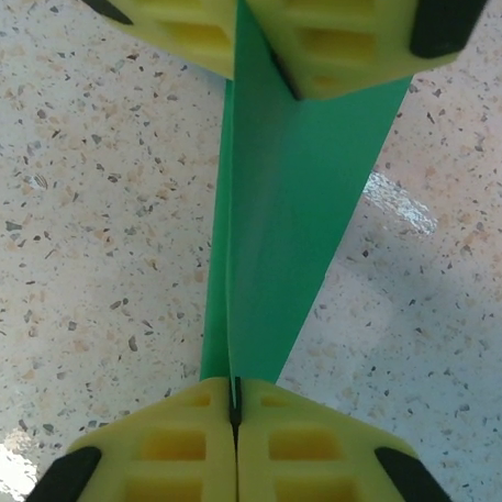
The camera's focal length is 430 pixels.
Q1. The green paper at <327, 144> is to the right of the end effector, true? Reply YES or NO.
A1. YES.

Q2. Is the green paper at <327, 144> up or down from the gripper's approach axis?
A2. Up.

